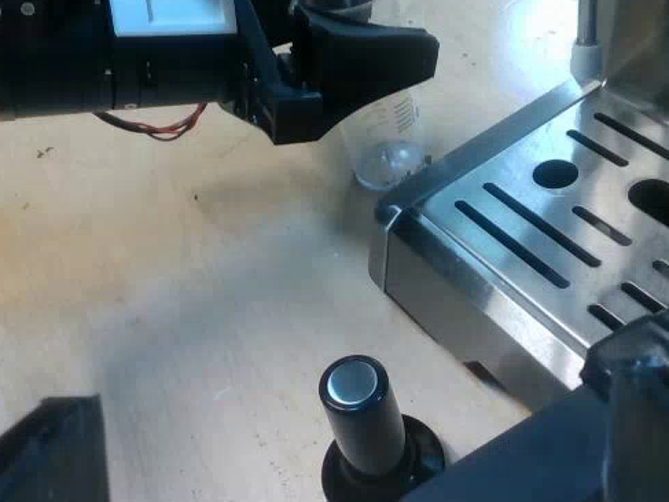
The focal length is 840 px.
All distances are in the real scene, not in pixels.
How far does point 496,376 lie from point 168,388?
15.7 centimetres

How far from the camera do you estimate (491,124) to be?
476mm

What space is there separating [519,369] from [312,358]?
0.359 feet

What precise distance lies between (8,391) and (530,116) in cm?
28.5

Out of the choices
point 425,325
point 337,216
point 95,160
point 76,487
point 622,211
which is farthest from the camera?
point 95,160

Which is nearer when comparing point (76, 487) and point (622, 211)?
point (76, 487)

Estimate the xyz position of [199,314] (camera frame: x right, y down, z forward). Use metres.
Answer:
(-0.068, 0.032, 0.425)

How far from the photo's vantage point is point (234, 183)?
1.615 ft

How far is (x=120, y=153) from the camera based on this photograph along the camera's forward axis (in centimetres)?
53.9

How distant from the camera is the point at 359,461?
0.307 m

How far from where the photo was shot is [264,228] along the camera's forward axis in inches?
18.04

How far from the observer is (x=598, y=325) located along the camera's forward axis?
11.72 inches

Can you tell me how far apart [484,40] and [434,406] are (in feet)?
0.895

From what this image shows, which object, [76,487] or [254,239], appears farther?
[254,239]

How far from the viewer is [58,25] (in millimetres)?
330

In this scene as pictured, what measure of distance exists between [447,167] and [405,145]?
0.185 feet

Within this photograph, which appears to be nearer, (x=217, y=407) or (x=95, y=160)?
(x=217, y=407)

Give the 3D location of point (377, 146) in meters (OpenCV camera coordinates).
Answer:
(0.022, -0.053, 0.426)

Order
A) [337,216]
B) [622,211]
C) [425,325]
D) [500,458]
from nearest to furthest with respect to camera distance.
[500,458], [622,211], [425,325], [337,216]

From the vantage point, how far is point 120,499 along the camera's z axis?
0.361 meters

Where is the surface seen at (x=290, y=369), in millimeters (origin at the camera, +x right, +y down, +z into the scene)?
(-20, 55, 387)

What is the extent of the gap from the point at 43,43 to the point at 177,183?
180 millimetres

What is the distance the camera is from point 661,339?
164mm
